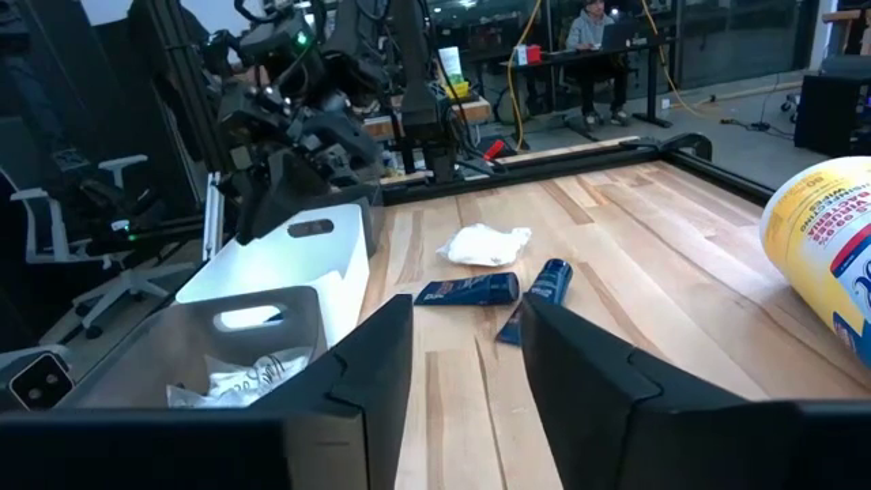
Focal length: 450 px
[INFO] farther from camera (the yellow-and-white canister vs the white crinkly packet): The white crinkly packet
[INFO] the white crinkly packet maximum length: 87mm
